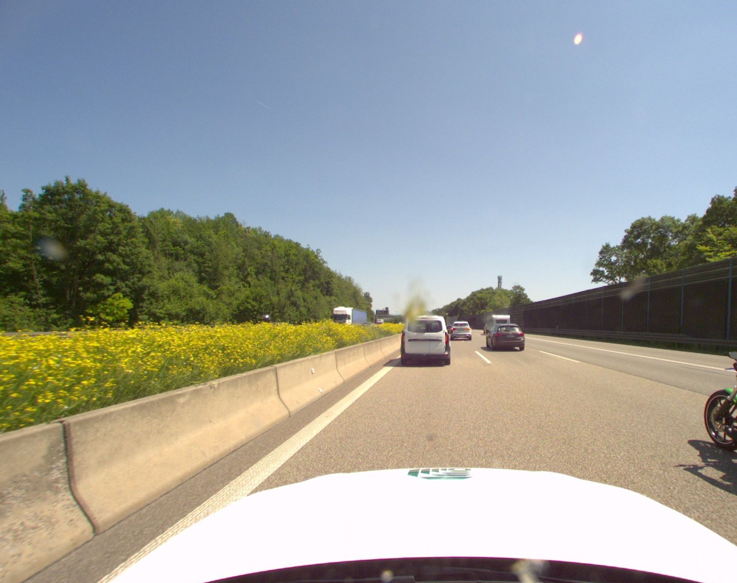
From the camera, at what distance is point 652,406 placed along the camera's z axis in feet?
19.5

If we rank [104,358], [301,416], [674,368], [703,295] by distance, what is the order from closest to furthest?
[104,358]
[301,416]
[674,368]
[703,295]

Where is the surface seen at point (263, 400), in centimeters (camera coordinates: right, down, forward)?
(-150, 162, 604)

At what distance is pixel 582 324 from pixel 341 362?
36.4 m

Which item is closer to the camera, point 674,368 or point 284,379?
point 284,379

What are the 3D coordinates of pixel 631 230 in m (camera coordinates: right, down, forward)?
(45.44, -10.46, 61.29)

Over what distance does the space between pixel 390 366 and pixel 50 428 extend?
1096 centimetres

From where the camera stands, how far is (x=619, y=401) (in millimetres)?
6436

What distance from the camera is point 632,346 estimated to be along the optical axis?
22.2 m

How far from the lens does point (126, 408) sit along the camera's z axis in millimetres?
3653

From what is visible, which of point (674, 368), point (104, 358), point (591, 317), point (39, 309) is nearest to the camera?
point (104, 358)

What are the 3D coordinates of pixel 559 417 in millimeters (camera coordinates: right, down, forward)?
(3020, 1960, 5609)

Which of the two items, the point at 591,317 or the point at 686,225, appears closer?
the point at 591,317

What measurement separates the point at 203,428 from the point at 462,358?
12848mm

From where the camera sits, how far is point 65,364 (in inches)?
140

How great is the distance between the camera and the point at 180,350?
16.3 feet

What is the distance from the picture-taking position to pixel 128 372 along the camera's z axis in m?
3.99

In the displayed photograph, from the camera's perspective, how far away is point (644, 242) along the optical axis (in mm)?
59082

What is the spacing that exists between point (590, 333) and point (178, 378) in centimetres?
3611

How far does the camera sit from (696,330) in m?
20.0

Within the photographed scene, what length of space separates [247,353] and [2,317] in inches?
1306

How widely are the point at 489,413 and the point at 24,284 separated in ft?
127

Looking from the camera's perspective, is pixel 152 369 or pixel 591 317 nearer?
pixel 152 369
